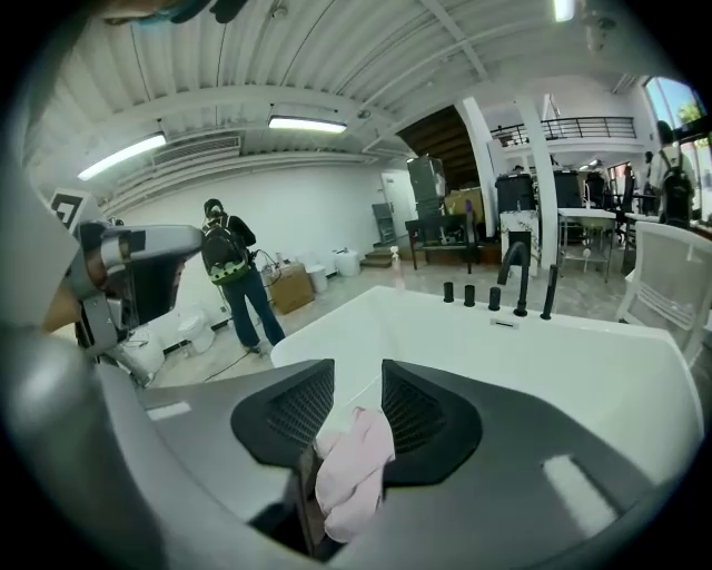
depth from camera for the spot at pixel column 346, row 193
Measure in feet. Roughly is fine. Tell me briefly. About 12 ft.
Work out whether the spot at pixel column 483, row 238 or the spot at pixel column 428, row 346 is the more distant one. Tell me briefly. The spot at pixel column 483, row 238 is the more distant one.
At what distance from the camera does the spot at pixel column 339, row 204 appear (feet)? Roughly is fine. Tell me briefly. The camera is 12 ft from the spot at pixel column 339, row 204.
